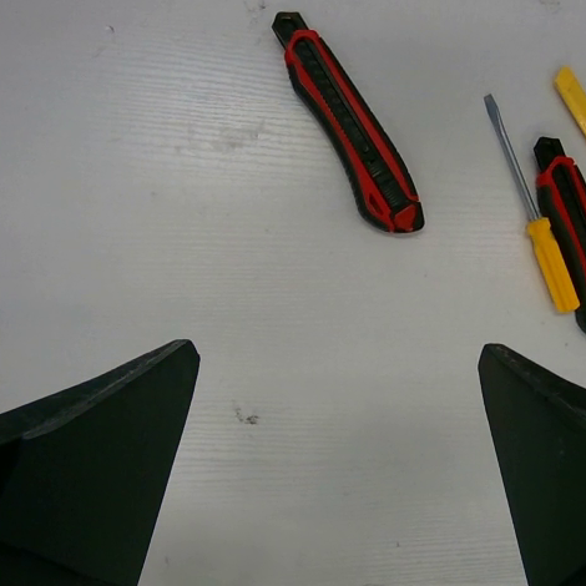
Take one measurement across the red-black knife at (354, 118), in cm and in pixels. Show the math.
Real span ≈ 3.2 cm
Opposite edges: (327, 133), (371, 110)
Apparent span = √((371 − 327)² + (133 − 110)²) = 50 px
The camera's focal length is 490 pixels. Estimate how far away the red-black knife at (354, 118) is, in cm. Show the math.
Distance from the camera = focal length × real span ÷ apparent span = 490 × 3.2 ÷ 50 = 31.4 cm
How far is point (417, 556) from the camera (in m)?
0.358
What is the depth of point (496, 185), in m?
0.338
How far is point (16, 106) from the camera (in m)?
0.301
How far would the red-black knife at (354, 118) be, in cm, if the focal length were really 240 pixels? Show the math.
Distance from the camera = focal length × real span ÷ apparent span = 240 × 3.2 ÷ 50 = 15.4 cm
